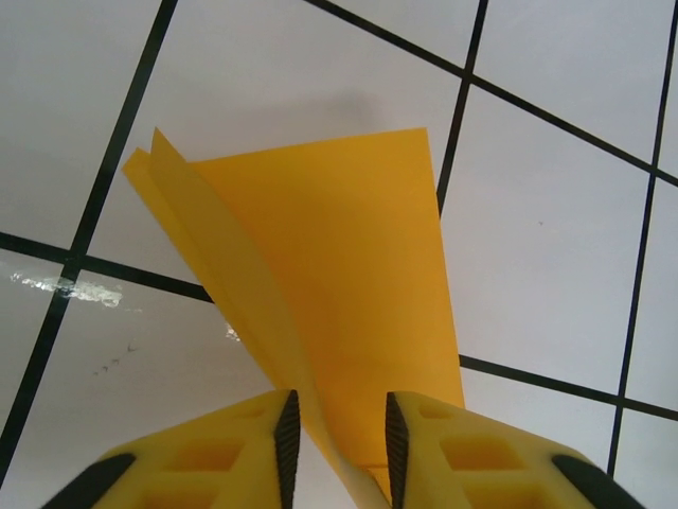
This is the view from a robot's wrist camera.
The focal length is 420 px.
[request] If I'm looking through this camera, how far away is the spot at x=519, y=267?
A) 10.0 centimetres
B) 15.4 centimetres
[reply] B
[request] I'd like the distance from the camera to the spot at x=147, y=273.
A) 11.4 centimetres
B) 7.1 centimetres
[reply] A
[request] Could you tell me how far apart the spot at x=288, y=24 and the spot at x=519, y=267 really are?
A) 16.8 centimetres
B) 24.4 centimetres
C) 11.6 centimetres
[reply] C
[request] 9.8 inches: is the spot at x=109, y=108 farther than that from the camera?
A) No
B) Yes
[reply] A
